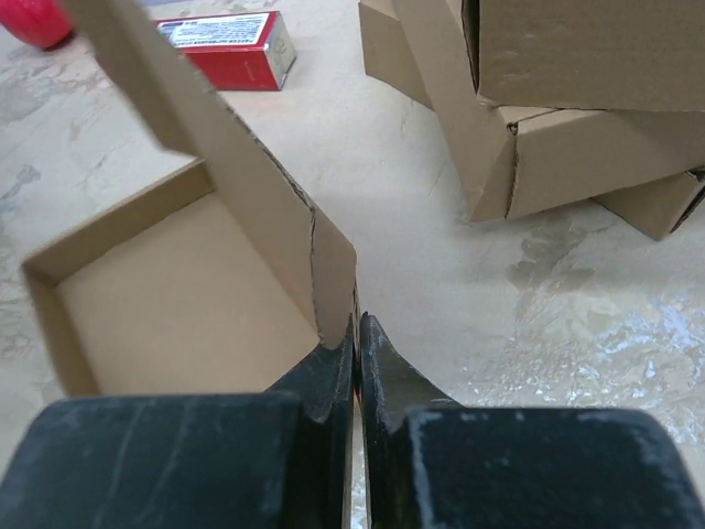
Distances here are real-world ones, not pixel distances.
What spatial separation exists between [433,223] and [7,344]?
1.087ft

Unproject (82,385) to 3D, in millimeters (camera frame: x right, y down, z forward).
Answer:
(-171, 70, 262)

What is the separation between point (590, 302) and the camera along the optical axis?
0.801 ft

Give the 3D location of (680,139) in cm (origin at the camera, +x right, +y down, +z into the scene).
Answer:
(13.0, -5.4, 17.5)

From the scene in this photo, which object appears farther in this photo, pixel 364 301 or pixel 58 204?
pixel 58 204

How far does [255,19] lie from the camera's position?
36.5 centimetres

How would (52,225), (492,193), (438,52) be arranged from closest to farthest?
(492,193) < (438,52) < (52,225)

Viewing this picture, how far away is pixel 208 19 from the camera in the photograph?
0.38 metres

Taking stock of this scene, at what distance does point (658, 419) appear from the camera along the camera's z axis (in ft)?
0.70

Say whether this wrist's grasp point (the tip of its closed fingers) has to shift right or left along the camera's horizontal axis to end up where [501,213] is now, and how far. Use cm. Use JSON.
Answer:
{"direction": "right", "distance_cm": 6.7}

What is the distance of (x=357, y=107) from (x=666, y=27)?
10.05 inches

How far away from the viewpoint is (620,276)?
24.7 centimetres

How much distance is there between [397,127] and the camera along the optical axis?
1.095 ft

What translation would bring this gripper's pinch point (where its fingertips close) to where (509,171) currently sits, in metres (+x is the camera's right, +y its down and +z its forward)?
(0.062, -0.059, 0.027)

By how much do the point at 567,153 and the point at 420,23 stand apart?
13.0 centimetres

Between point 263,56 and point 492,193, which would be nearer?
point 492,193

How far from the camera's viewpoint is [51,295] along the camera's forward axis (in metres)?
0.30

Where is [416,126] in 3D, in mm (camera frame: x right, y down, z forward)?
(42, -111, 330)

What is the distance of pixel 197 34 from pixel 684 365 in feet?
1.41

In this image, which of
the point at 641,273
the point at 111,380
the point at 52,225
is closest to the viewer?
the point at 641,273

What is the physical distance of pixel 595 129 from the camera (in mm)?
160

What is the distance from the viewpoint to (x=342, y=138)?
34.1 centimetres

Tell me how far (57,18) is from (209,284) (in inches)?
16.40

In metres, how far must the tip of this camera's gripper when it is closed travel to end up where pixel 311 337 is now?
0.13

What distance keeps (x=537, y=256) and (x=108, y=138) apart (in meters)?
0.39

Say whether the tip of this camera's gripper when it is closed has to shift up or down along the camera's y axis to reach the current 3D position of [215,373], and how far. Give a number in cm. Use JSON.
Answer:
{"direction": "down", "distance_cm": 4.5}

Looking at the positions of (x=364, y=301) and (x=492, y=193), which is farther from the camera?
(x=364, y=301)
